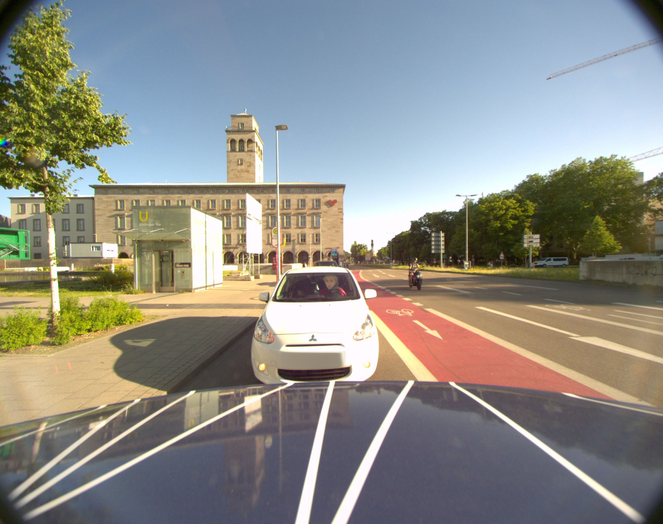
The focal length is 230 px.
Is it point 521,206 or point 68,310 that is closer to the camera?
point 68,310

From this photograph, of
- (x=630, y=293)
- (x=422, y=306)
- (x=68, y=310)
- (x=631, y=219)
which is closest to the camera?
(x=68, y=310)

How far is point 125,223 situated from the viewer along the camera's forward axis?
57192 mm

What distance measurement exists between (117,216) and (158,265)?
202 feet

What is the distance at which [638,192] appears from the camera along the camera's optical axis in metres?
52.7

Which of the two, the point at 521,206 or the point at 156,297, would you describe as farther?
the point at 521,206

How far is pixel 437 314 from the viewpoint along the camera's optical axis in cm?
699

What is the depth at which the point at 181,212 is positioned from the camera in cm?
1126

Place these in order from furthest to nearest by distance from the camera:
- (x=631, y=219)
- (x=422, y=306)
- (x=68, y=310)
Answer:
(x=631, y=219)
(x=422, y=306)
(x=68, y=310)

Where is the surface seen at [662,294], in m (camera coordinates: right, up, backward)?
(12.64, -1.15, -8.93)

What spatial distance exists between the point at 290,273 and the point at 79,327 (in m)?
23.3

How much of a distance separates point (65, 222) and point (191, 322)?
3253 inches

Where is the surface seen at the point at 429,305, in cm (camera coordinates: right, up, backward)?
(346, -147, -831)

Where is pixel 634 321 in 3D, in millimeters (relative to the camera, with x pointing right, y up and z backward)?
(7368, -1390, -5686)

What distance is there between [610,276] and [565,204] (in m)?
56.6

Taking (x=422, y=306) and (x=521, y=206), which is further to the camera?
(x=521, y=206)

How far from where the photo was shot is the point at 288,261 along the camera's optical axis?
2341 inches

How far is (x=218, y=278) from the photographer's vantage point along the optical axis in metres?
14.0

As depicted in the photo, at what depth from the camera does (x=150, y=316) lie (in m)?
6.97

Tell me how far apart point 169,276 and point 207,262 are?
6.23 feet

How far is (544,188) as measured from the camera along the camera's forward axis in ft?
200

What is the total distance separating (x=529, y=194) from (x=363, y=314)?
80946 mm

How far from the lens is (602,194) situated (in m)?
52.1
